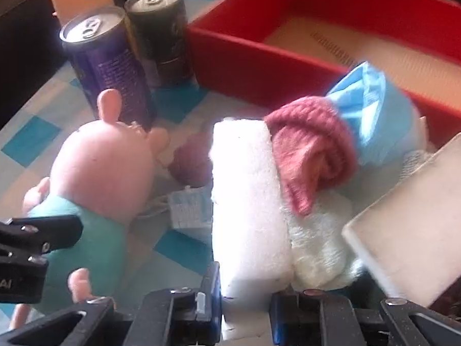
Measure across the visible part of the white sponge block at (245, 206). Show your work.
Real size ≈ 6.0 cm
Endpoints: (235, 120), (259, 310)
Size in pixels = √((259 − 235)² + (310 − 120)²) = 192 px
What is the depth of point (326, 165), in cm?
19.2
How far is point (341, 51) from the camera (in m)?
0.38
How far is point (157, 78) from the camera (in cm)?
34.9
